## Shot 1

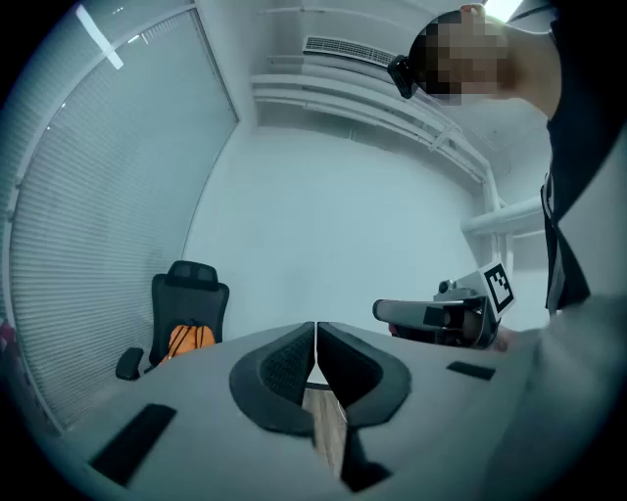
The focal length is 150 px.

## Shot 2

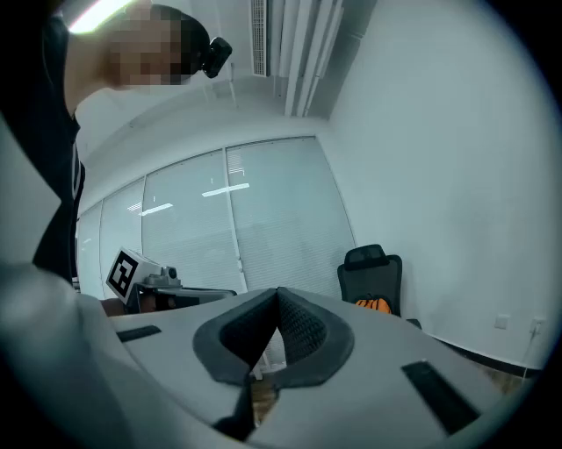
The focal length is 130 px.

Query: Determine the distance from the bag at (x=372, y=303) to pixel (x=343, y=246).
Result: Estimated: 0.58 m.
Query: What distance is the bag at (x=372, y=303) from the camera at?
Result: Close to 0.69 m.
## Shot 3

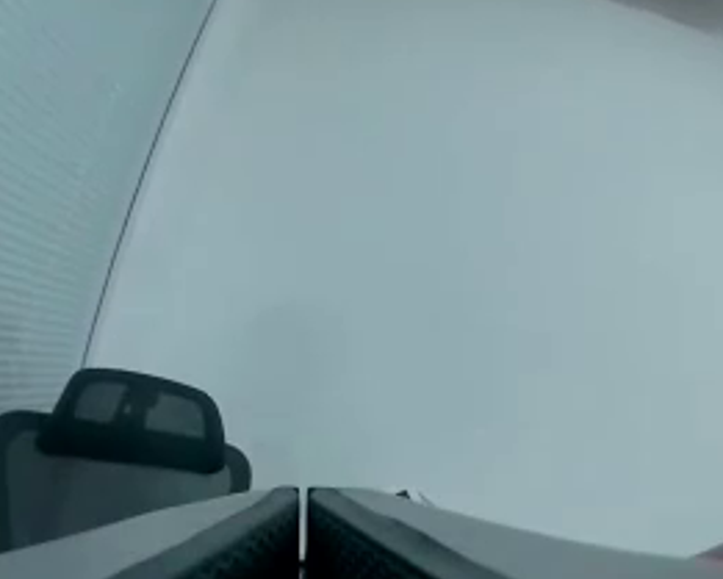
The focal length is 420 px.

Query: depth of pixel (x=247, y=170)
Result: 1.12 m, roughly.
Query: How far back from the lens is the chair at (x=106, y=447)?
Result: Depth: 0.67 m.
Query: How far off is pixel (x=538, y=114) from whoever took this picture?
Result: Pixel (x=538, y=114) sits about 1.19 m away.
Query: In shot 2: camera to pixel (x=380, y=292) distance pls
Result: Approximately 0.75 m.
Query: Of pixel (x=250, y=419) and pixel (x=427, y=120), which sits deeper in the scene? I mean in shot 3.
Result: Pixel (x=427, y=120) is the farther one.
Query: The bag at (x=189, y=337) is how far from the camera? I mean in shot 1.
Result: That's 0.61 m.
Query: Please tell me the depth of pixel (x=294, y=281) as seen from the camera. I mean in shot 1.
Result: About 1.15 m.
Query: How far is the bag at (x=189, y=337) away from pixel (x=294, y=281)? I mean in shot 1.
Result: That's roughly 0.80 m.
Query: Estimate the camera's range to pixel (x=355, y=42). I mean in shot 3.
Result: Roughly 1.24 m from the viewpoint.
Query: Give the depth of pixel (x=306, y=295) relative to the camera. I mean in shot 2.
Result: Depth: 0.09 m.
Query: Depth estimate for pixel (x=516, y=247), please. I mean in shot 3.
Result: 1.10 m.
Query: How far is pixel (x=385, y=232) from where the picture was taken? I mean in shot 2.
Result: Around 0.98 m.
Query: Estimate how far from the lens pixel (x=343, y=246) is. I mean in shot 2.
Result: Looks like 1.18 m.
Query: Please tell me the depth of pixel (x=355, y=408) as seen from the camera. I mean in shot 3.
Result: The camera is 1.00 m from pixel (x=355, y=408).
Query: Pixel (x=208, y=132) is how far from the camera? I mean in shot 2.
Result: Approximately 1.37 m.
